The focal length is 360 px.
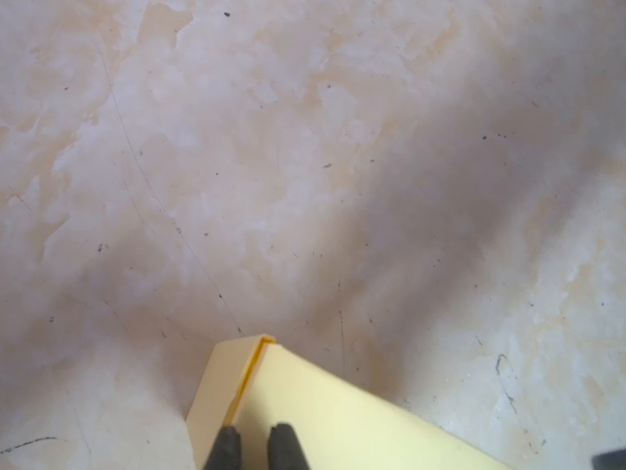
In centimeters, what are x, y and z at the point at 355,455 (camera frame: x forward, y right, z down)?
(10.5, 1.1, 5.7)

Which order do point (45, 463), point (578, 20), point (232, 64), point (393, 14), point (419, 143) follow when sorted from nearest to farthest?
1. point (45, 463)
2. point (232, 64)
3. point (419, 143)
4. point (393, 14)
5. point (578, 20)

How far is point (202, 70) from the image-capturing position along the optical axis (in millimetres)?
234

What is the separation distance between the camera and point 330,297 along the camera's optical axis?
0.746 ft

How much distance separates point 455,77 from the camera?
0.312 metres

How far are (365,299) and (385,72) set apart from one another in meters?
0.162

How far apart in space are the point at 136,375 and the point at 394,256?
169 millimetres

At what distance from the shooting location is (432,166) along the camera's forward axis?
281mm

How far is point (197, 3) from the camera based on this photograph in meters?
0.245

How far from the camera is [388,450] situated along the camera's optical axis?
0.109 metres

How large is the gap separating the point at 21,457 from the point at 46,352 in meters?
0.045

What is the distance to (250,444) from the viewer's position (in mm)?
96

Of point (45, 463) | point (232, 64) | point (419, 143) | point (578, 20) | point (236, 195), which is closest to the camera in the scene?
point (45, 463)

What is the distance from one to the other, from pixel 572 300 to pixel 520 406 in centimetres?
8.8

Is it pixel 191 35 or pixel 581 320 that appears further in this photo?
pixel 581 320

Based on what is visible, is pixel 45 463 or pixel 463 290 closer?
pixel 45 463

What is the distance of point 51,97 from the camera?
19.4 centimetres

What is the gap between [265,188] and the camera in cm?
23.0

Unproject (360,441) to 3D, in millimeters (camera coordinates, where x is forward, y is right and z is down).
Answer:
(107, 13, 55)

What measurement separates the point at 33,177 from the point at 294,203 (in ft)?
0.495

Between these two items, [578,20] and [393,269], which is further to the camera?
[578,20]

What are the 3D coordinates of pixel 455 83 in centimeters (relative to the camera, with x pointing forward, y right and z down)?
(31.0, 10.8, -11.1)

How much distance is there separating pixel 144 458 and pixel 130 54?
21.9 cm
